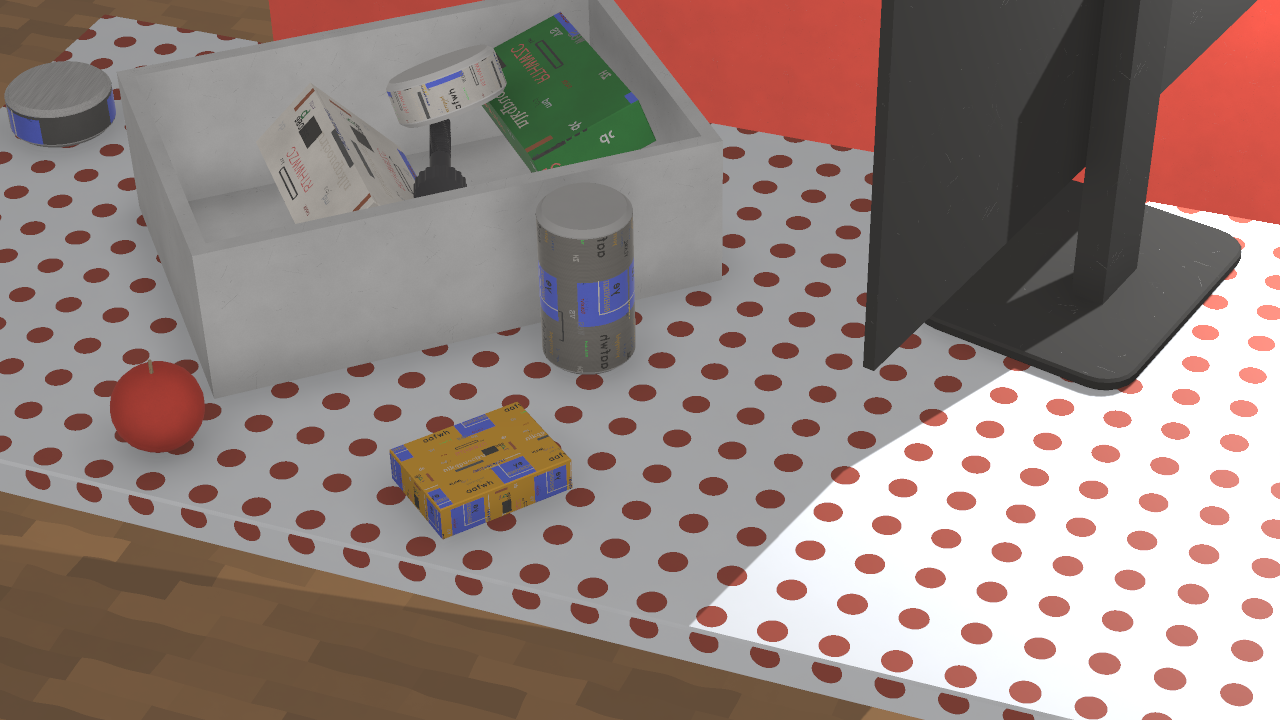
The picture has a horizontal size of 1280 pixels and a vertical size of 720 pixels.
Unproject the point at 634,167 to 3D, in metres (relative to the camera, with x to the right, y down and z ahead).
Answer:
(-0.004, -0.135, 1.680)

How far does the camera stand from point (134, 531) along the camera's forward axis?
263.7cm

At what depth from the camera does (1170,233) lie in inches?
70.41

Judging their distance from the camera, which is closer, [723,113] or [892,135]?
[892,135]

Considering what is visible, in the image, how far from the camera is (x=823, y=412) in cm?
164.0

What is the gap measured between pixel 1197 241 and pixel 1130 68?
0.23 m

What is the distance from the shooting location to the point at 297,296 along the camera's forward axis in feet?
5.38

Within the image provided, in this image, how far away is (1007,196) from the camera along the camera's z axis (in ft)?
5.15

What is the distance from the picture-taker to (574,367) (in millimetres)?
1671

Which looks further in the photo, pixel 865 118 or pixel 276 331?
pixel 865 118

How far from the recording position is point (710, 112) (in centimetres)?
230.6

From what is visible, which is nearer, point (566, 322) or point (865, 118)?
point (566, 322)

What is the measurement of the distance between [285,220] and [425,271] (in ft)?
0.70

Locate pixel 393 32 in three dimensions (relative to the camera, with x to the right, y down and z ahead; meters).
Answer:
(-0.189, -0.251, 1.837)

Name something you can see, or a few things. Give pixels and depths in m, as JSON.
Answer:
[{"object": "can", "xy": [446, 86], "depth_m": 1.732}, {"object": "bolt", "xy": [439, 164], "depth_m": 1.736}]

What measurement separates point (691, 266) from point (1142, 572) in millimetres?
420

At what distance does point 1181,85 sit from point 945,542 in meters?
0.74

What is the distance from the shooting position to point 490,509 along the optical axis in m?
1.55
